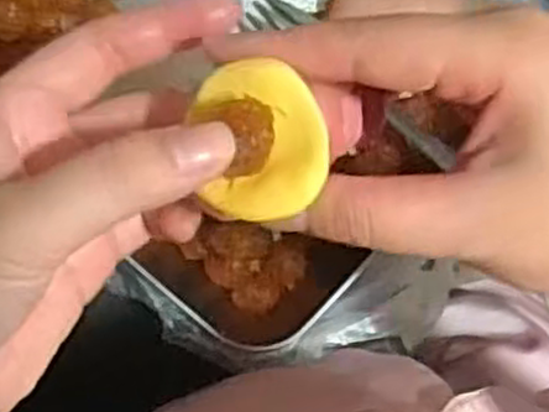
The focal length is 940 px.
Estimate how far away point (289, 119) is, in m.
0.24
